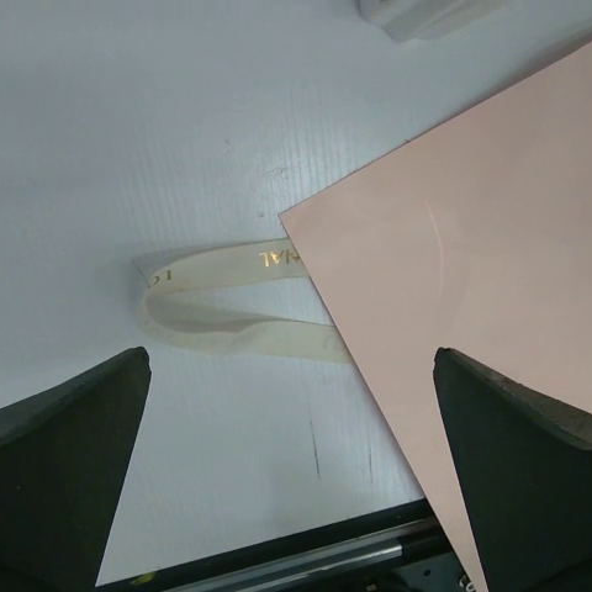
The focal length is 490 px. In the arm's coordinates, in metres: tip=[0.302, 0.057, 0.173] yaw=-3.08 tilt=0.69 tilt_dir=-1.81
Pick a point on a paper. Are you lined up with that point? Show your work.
Paper: pixel (516, 239)
Going straight down, the gripper lands at: (232, 274)
Offset right in the image: about 0.195 m
Offset up in the image: about 0.017 m
Image right, in the arm's axes = (cos(yaw), sin(yaw)) = (cos(-3.08), sin(-3.08)) = (-0.998, -0.062)
Image up, in the arm's axes = (-sin(yaw), cos(yaw)) = (0.062, -0.998)
Move = offset right * image right + offset up * image up = 0.195 * (-0.998, -0.062) + 0.017 * (0.062, -0.998) = (-0.194, -0.029) m
Goal = tip + move = (0.302, 0.057) + (-0.194, -0.029) = (0.108, 0.028) m
Distance to move = sqrt((-0.194)^2 + (-0.029)^2) = 0.196 m
Lined up (within 0.02 m)? 0.196 >= 0.02, so no
